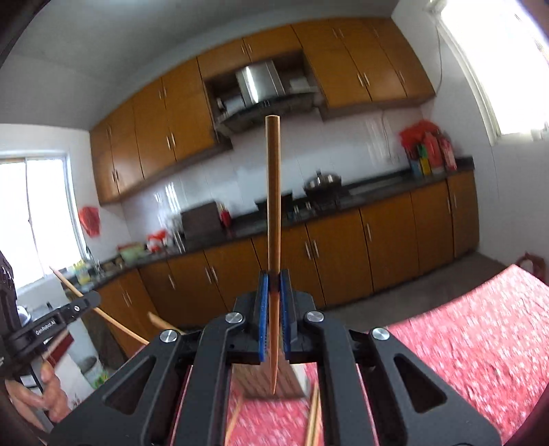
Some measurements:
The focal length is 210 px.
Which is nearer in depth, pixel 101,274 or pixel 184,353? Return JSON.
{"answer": "pixel 184,353"}
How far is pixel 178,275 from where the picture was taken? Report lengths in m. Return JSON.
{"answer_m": 1.58}
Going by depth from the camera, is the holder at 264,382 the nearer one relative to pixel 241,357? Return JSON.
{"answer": false}
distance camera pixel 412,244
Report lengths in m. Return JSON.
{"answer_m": 1.33}
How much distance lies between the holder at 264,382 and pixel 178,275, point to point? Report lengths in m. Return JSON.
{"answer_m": 1.51}
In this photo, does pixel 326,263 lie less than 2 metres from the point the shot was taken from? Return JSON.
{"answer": true}
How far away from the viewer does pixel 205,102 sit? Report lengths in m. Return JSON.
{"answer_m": 1.51}
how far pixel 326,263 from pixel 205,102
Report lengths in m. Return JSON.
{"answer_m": 1.60}
